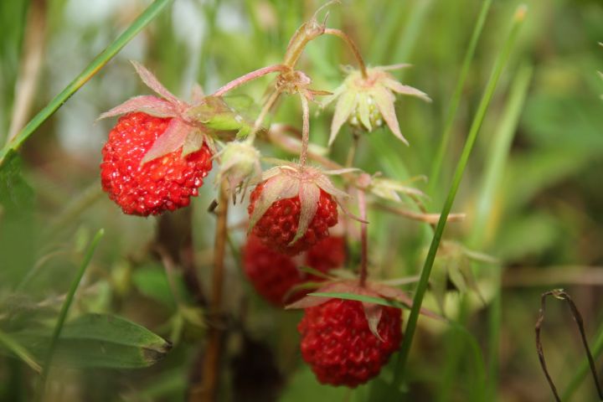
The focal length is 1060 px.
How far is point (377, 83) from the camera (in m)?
0.120
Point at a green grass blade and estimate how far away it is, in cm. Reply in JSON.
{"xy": [454, 190], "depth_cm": 11.4}
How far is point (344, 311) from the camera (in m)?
0.118
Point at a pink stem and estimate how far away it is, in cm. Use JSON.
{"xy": [363, 239], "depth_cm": 12.2}
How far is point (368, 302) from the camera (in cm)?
11.7
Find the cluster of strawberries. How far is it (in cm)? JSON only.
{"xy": [276, 202], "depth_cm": 11.2}
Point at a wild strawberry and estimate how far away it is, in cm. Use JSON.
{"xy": [155, 152], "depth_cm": 10.9}
